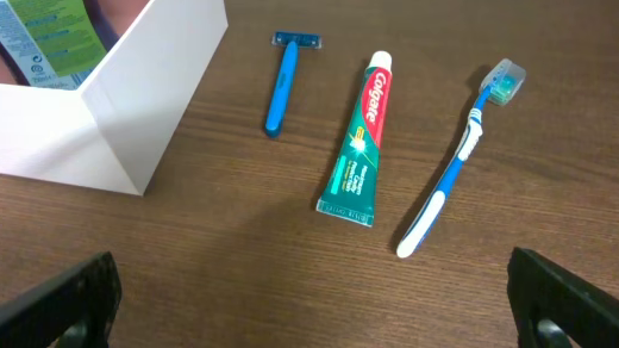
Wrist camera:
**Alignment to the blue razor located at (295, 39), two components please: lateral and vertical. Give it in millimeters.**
9 millimeters to the left, then 4 millimeters up

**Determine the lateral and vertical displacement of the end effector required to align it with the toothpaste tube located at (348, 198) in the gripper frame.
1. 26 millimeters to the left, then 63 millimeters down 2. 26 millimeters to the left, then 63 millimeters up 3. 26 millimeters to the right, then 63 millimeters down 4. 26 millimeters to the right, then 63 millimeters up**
3. 26 millimeters to the right, then 63 millimeters down

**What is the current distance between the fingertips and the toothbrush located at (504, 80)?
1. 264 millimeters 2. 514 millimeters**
1. 264 millimeters

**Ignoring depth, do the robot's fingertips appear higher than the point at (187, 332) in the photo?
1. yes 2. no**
1. yes

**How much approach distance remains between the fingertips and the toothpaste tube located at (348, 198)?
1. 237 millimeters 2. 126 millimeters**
2. 126 millimeters

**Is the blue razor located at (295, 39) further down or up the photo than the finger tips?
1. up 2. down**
1. up

